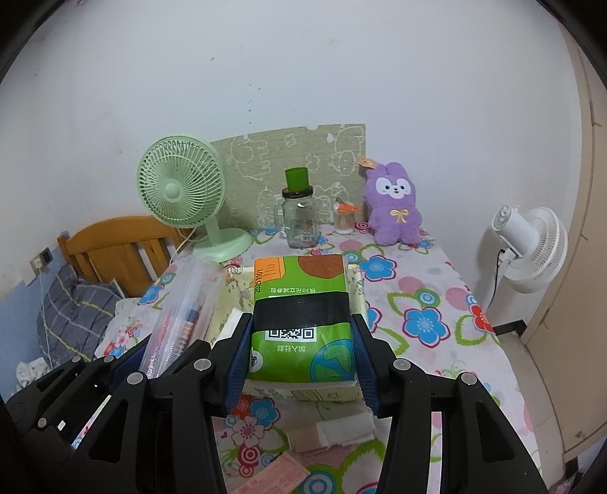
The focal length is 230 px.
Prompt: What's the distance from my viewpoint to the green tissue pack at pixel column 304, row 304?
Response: About 112 mm.

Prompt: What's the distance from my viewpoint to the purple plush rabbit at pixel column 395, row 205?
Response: About 505 mm.

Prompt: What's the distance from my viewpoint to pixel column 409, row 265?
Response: About 456 mm.

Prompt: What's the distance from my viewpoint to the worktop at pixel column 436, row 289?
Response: About 382 mm.

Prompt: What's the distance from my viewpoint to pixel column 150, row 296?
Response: About 460 mm.

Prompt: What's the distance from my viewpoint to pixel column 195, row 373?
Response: About 69 mm.

